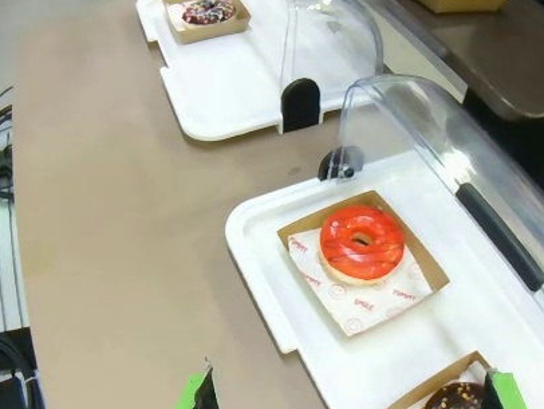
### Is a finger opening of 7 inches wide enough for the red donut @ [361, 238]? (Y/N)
Y

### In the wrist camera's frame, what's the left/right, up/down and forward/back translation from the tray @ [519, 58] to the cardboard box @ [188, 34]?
18.0 inches left, 4.9 inches up, 7.8 inches forward

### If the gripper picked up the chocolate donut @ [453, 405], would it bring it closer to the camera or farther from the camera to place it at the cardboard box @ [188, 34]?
farther

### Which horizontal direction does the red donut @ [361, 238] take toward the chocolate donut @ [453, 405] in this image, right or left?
right

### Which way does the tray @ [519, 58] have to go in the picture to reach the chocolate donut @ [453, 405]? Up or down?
down

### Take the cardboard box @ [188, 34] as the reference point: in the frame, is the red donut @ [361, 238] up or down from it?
down

